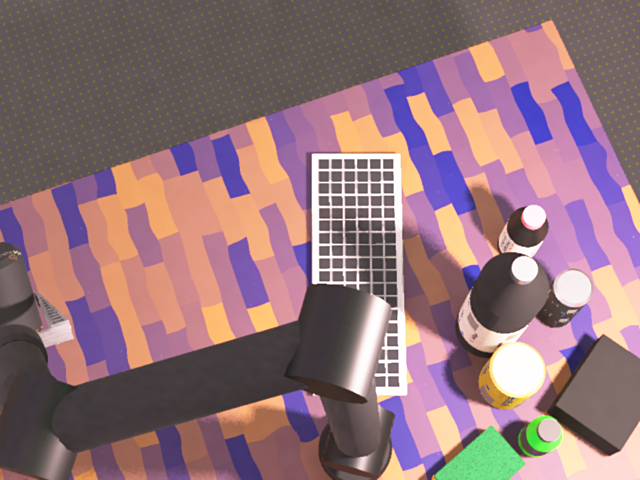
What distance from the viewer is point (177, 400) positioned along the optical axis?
3.308 ft

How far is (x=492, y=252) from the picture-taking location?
1718 mm

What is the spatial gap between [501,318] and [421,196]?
1.110ft

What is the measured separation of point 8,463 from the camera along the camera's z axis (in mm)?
1011

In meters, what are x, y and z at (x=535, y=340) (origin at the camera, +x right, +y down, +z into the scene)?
(0.306, 0.143, 1.681)

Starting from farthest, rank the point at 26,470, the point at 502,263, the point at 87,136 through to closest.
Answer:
1. the point at 87,136
2. the point at 502,263
3. the point at 26,470

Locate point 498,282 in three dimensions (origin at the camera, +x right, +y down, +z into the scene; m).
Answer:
(0.216, 0.051, 1.427)

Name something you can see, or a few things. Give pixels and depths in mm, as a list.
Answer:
- box (602, 396): 1594 mm
- can (566, 298): 1561 mm

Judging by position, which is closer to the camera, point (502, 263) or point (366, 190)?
point (502, 263)

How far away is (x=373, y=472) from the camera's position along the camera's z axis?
4.848 feet

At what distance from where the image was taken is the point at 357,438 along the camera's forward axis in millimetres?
1329

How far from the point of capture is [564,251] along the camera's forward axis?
5.644 feet

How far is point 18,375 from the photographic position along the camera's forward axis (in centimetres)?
104.8

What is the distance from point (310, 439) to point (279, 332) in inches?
26.05

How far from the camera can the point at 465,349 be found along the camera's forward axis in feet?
5.50

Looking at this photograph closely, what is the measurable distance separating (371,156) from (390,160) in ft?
0.10

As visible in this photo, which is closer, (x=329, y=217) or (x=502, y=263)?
(x=502, y=263)

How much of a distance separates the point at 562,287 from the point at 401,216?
0.895 feet
